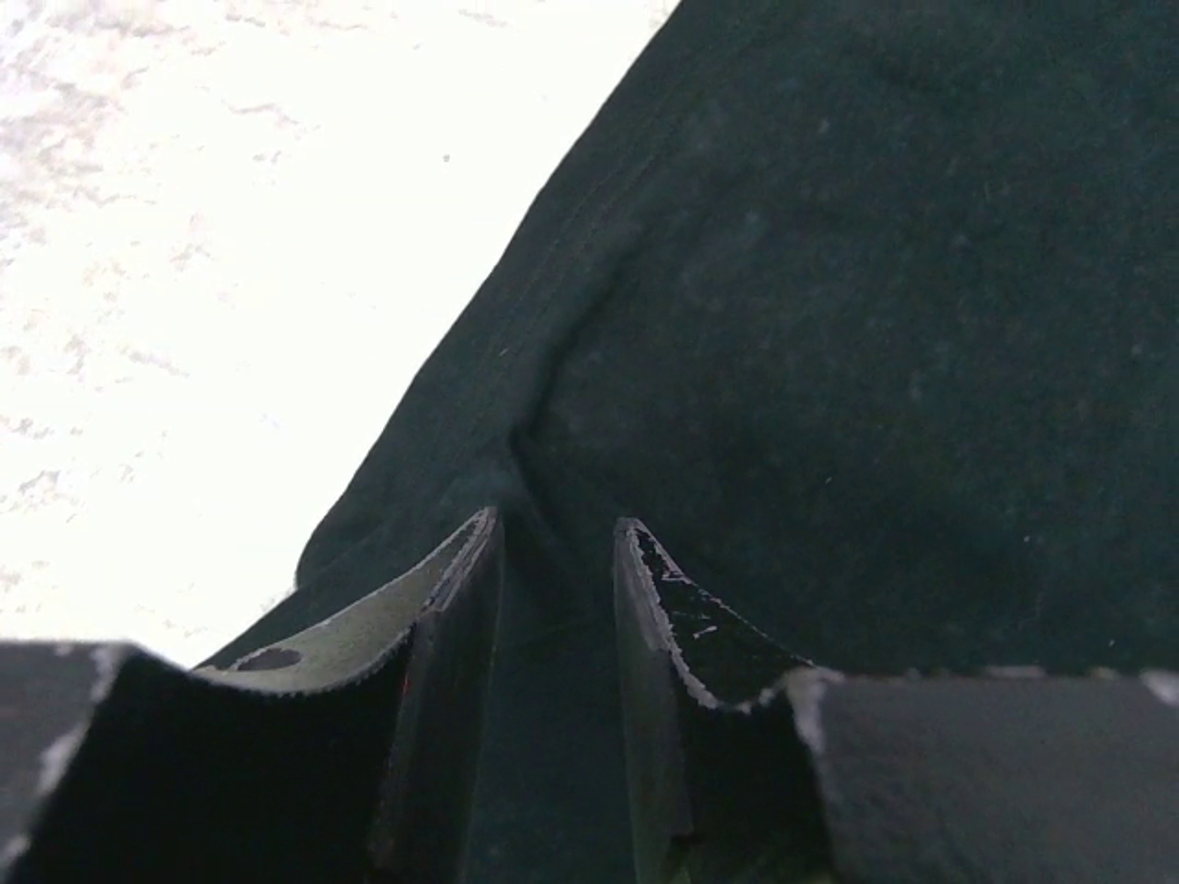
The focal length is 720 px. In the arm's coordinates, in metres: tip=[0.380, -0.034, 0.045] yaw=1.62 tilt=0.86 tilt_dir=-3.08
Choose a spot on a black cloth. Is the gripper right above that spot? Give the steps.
Black cloth: pixel (829, 314)
Spot straight below the gripper: (564, 517)
Offset right in the image ≈ 0.063 m
Offset up in the image ≈ 0.050 m
Image right, in the arm's axes = (cos(yaw), sin(yaw)) = (cos(1.62), sin(1.62)) = (-0.049, 0.999)
Image up, in the arm's axes = (-sin(yaw), cos(yaw)) = (-0.999, -0.049)
Move = offset right · image right + offset up · image up = 0.063 · (-0.049, 0.999) + 0.050 · (-0.999, -0.049) = (-0.053, 0.060) m
Goal = tip + move = (0.380, -0.034) + (-0.053, 0.060) = (0.327, 0.026) m
Distance to move = √((-0.053)² + 0.060²) = 0.080 m
Lined up (within 0.02 m)? 0.080 ≥ 0.02, so no
